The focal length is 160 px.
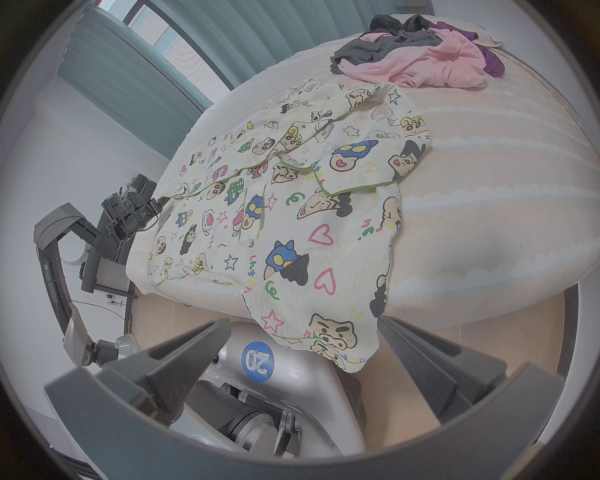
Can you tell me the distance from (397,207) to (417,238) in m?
0.033

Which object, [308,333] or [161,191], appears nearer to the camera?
[308,333]

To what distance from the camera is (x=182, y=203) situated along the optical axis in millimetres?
358

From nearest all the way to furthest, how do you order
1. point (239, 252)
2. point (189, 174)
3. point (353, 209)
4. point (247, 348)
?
point (353, 209), point (239, 252), point (247, 348), point (189, 174)

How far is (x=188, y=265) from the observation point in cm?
25.6

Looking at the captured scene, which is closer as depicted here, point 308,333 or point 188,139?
point 308,333

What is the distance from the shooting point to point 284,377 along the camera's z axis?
0.275 metres

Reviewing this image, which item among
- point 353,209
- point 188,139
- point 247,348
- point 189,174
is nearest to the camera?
point 353,209

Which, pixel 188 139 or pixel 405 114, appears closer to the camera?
pixel 405 114

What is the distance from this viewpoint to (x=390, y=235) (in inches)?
4.62

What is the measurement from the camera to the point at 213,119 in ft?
2.260

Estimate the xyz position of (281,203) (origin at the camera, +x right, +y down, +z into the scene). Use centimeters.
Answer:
(-2.1, -4.2, 18.8)

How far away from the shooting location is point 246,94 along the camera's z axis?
1.993 feet

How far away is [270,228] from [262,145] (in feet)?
0.642

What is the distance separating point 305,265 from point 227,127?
59.1cm

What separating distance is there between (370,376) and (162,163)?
304.0 centimetres

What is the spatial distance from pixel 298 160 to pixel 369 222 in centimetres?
15.0

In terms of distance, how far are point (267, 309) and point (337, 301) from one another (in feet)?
0.264

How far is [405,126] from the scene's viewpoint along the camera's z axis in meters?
0.157

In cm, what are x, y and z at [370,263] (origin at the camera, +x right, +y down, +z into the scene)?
(5.7, 1.9, 12.2)

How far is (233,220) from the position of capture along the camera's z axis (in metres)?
0.237

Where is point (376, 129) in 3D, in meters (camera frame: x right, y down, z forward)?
(0.104, -0.147, 0.177)

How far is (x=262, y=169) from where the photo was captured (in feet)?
0.826
